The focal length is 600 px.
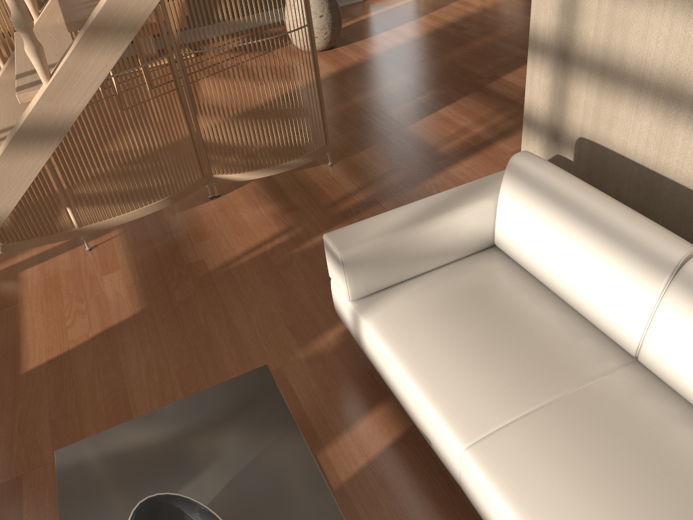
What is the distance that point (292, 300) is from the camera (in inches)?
108

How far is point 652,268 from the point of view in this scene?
5.41ft

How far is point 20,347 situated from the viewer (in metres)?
2.71

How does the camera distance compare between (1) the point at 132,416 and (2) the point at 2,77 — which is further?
(2) the point at 2,77

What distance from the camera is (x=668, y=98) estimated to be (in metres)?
1.95

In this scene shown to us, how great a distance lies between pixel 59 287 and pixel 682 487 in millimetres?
2803

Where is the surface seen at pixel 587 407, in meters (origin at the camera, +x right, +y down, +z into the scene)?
(0.66, 0.40, 1.64)

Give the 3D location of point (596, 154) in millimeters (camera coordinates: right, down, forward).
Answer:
(971, -409, 2330)

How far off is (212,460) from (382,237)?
2.96ft

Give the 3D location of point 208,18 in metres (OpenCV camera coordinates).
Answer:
(-1.43, -2.50, 6.21)

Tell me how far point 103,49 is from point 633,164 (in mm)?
1835

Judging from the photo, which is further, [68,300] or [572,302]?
[68,300]

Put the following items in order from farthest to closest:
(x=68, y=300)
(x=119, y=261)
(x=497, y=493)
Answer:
(x=119, y=261) → (x=68, y=300) → (x=497, y=493)

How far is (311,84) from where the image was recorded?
4.89 metres

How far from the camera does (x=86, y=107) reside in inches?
114

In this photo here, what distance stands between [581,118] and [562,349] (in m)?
1.01

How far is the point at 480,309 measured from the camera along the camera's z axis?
199 cm

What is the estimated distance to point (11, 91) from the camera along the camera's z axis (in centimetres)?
241

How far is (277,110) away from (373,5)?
2757 mm

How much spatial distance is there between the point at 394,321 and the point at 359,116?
8.51 feet

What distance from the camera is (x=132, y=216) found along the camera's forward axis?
329 centimetres

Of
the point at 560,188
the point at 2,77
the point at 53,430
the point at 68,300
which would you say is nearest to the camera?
the point at 560,188

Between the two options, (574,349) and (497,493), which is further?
(574,349)
